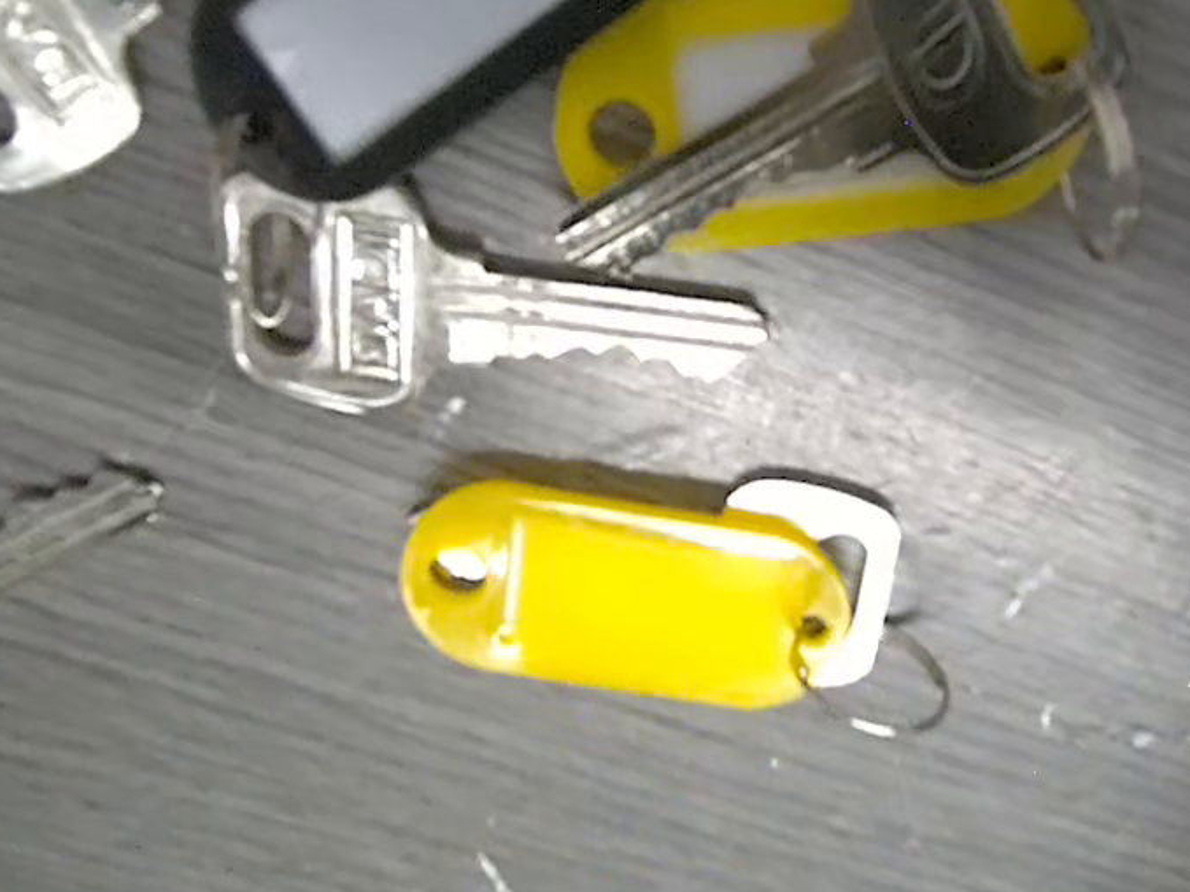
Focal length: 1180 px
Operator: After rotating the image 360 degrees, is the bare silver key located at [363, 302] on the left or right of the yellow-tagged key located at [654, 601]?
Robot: left
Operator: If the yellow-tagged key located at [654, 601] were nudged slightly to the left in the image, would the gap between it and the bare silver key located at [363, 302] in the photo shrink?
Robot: yes
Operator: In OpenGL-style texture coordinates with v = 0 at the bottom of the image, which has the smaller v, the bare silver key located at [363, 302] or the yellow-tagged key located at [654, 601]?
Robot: the yellow-tagged key
